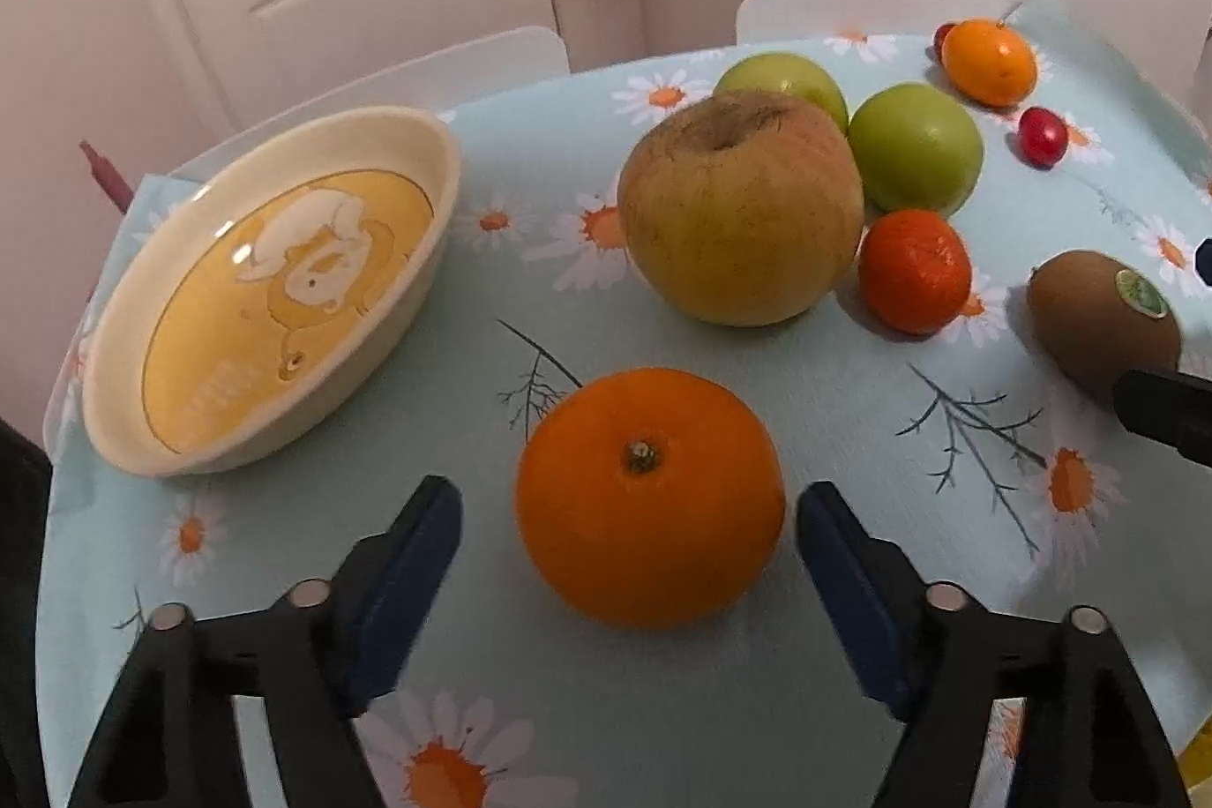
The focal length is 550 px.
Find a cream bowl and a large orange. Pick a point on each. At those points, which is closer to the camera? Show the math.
Cream bowl: pixel (422, 264), depth ≈ 15.2 cm
Large orange: pixel (647, 497), depth ≈ 9.5 cm
Depths: 9.5 < 15.2
Closer: large orange
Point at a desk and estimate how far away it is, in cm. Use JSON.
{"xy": [707, 757], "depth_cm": 9.7}
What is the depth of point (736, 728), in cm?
10.0
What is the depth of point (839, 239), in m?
0.130
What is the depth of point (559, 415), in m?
0.110
